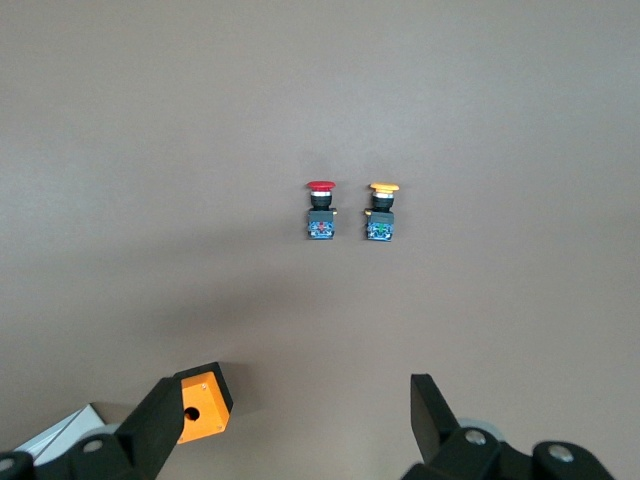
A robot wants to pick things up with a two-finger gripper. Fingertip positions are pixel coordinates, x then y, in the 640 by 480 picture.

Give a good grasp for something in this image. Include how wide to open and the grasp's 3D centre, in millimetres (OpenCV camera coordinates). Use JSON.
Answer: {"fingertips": [[357, 209], [398, 213]], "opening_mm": 58, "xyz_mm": [78, -42, 542]}

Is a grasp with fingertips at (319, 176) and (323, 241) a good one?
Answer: Yes

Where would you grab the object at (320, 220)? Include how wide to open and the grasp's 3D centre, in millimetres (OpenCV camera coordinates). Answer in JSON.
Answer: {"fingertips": [[302, 209], [342, 209]], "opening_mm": 56, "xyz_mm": [0, -45, 540]}

